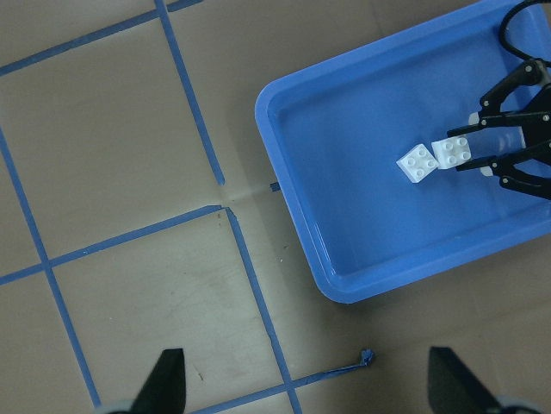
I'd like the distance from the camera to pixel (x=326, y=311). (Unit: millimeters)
Looks like 490 mm.

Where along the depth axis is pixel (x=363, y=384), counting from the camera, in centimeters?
49.4 cm or so.

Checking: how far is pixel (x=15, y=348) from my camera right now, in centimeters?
That's 50.7 cm.

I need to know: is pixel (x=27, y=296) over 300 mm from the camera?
yes

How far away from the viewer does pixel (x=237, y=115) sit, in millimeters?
Estimated at 479 mm.

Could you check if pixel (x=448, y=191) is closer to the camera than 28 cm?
no

